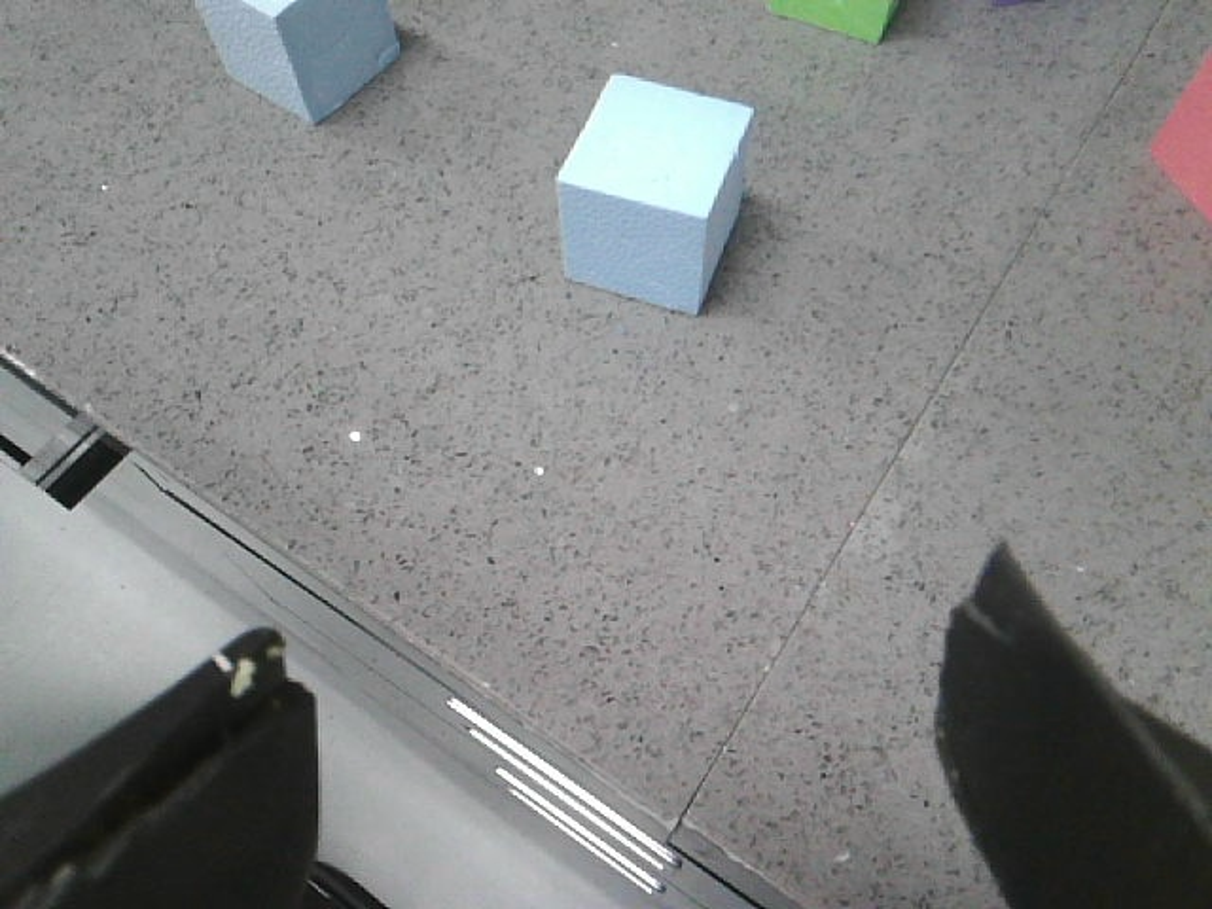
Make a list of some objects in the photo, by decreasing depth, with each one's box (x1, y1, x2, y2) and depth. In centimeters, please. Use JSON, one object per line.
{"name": "light blue cube", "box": [195, 0, 400, 123], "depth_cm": 41.8}
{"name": "red block", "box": [1151, 53, 1212, 220], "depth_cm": 40.7}
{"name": "light blue cube", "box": [557, 74, 754, 314], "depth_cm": 33.9}

